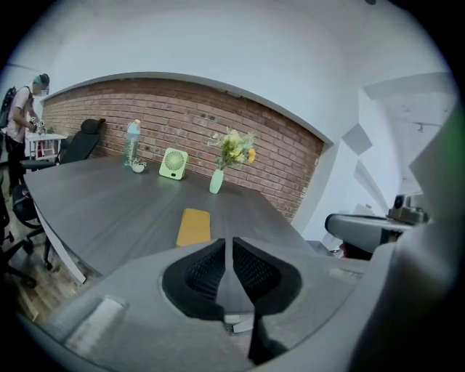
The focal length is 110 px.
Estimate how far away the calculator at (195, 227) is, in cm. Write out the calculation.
True size ≈ 8.0 cm
Edge pixels: (179, 227), (210, 227)
Size in pixels = 210 − 179 = 31 px
Distance = focal length × true size / size in pixels = 110 × 8.0 / 31 = 28.4 cm
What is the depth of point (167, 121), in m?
0.718
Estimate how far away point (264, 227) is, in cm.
40.5
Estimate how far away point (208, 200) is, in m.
0.474
